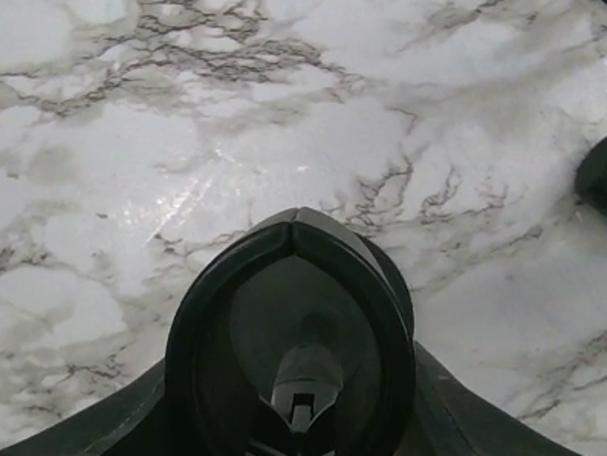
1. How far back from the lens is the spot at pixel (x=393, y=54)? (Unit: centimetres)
About 33.6 centimetres from the camera.
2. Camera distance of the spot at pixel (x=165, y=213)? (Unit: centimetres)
Estimated at 34.1 centimetres.
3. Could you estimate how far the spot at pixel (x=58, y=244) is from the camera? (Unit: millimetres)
The spot at pixel (x=58, y=244) sits about 343 millimetres away.
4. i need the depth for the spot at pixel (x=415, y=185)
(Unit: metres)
About 0.336 metres.
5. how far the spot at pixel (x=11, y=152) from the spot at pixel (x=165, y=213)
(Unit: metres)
Estimated: 0.092 metres.
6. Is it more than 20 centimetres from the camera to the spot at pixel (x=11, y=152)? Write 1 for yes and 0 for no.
1
